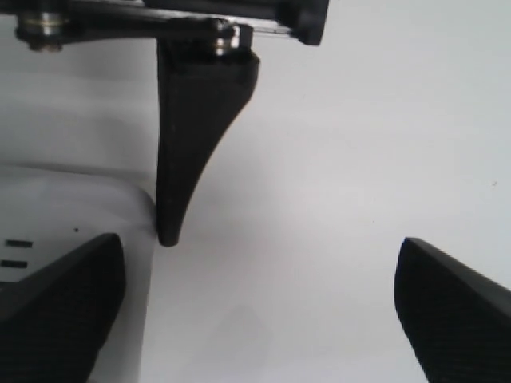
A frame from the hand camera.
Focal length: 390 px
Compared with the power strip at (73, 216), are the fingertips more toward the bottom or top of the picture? Bottom
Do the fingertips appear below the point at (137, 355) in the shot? No
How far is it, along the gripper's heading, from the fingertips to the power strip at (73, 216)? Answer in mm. Around 19 mm
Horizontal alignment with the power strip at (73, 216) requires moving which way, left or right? Left
